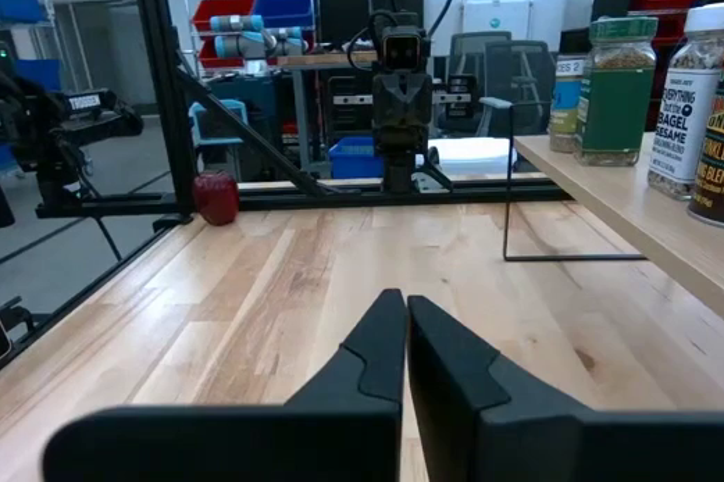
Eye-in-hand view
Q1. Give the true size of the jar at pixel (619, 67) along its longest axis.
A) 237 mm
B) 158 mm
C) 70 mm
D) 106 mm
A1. D) 106 mm

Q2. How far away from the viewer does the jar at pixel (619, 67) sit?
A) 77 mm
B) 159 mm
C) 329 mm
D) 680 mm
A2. C) 329 mm

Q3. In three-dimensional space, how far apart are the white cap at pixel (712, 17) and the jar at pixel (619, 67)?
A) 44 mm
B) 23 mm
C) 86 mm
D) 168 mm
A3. C) 86 mm

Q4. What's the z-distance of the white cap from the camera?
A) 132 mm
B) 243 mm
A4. B) 243 mm

